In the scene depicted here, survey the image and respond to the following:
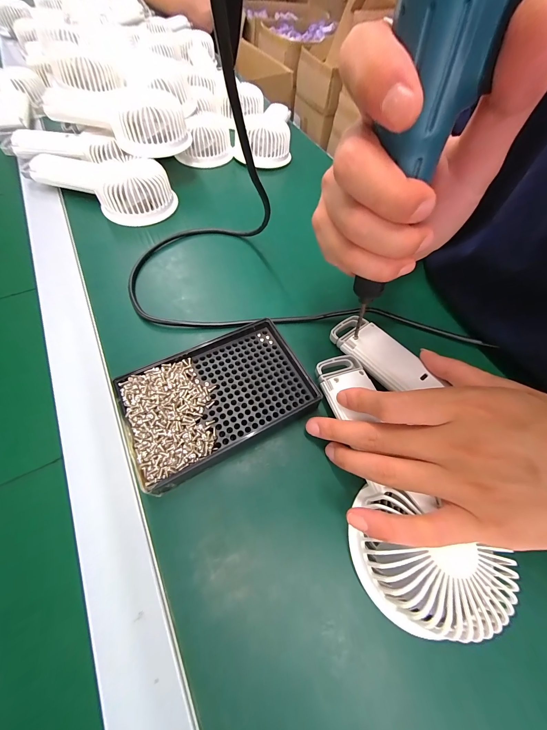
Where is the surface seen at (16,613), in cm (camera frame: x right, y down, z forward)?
(-45.7, 44.2, 47.2)

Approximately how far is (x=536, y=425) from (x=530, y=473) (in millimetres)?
25

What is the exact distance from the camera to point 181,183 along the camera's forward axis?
0.372m

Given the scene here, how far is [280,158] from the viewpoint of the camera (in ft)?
1.310

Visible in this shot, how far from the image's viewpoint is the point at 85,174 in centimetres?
31.8

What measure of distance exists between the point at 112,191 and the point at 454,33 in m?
0.331

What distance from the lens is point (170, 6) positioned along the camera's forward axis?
2.341 ft

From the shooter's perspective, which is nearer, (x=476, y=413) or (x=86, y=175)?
(x=476, y=413)

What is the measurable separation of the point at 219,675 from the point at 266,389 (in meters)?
0.431

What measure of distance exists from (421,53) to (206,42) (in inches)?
29.01

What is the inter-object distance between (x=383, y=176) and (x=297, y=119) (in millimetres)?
2401

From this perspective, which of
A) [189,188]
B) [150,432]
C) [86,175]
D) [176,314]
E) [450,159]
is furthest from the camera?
[189,188]

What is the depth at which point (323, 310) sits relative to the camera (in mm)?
271

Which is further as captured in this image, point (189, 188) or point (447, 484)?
point (189, 188)

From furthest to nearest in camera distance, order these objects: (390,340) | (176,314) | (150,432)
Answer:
(176,314)
(390,340)
(150,432)

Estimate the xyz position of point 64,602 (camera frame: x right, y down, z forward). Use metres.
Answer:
(-0.400, 0.455, 0.508)

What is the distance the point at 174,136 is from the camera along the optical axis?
32.1cm

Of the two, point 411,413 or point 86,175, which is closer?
point 411,413

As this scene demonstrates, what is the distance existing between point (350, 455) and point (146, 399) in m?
0.151

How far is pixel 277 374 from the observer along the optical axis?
0.737ft

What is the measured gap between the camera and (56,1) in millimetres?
599

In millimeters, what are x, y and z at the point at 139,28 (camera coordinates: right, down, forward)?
(-283, -712, 561)

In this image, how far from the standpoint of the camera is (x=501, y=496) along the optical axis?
0.444ft
